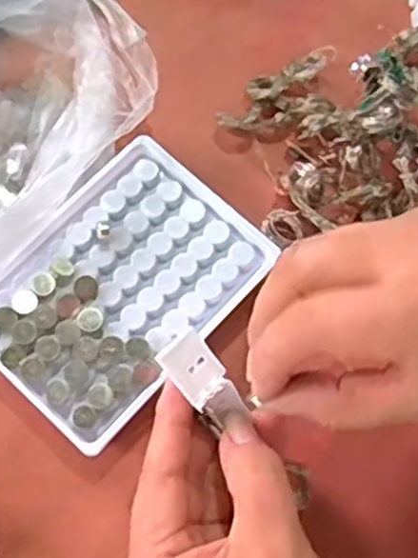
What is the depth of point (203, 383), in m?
0.283
